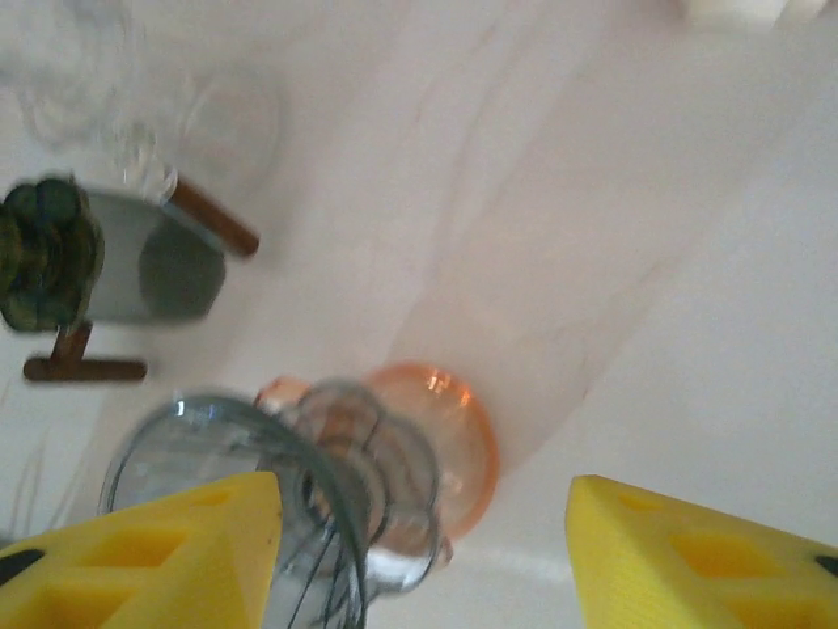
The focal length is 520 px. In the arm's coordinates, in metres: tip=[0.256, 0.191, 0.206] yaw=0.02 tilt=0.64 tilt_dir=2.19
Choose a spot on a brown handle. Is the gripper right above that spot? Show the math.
Brown handle: pixel (240, 239)
Spot straight below the gripper: (565, 394)
Gap right in the picture ≈ -0.182 m
Gap up in the picture ≈ 0.088 m
Picture right, in the arm's axes = (cos(yaw), sin(yaw)) = (cos(0.02), sin(0.02)) = (1.000, 0.020)
Picture up, in the arm's axes = (-sin(yaw), cos(yaw)) = (-0.020, 1.000)
Move = gap right × picture right + gap up × picture up = -0.182 × (1.000, 0.020) + 0.088 × (-0.020, 1.000) = (-0.184, 0.084) m
Target = tip + move = (0.256, 0.191) + (-0.184, 0.084) = (0.072, 0.275) m
Length of the move = √((-0.184)² + 0.084²) = 0.202 m
Lined up (within 0.02 m)? 0.202 ≥ 0.02, so no
